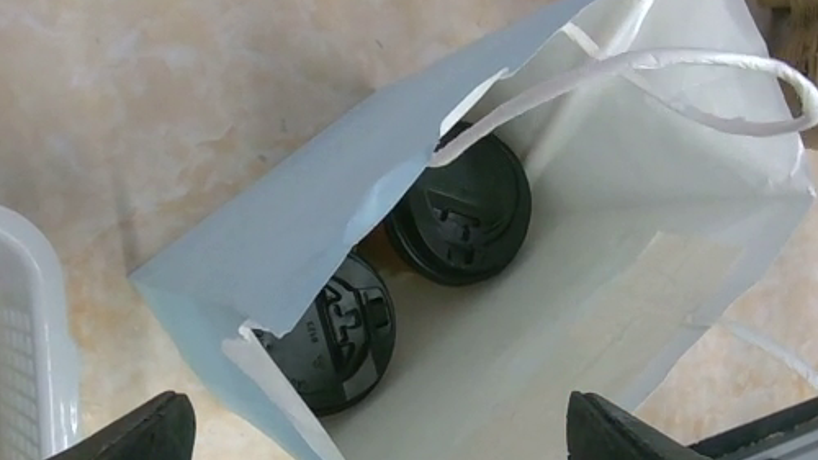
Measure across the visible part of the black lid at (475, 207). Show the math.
True size ≈ 8.5 cm
Edges: (415, 268), (521, 162)
Size in the image = √((521 - 415)² + (268 - 162)²) = 150 px
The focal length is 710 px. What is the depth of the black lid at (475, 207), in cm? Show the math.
Depth = focal length × true size / size in the image = 710 × 8.5 / 150 = 40.2 cm
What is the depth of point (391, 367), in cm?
37.8
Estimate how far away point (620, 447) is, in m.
0.116
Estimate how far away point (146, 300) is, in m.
0.419
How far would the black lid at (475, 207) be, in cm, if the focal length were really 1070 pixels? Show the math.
Depth = focal length × true size / size in the image = 1070 × 8.5 / 150 = 60.6 cm
